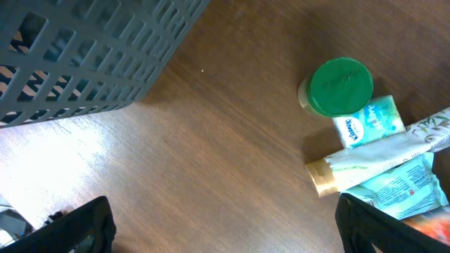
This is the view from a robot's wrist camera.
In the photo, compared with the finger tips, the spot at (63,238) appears lower.
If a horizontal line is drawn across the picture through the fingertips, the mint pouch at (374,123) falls above it.
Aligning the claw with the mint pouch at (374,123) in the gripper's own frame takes 0.194 m to the right and 0.054 m down.
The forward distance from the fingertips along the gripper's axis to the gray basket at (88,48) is 0.125 m.
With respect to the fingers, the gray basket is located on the left.
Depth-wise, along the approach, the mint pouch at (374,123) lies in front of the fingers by 0.199 m.
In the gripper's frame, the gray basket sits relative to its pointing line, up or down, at 0.048 m up.
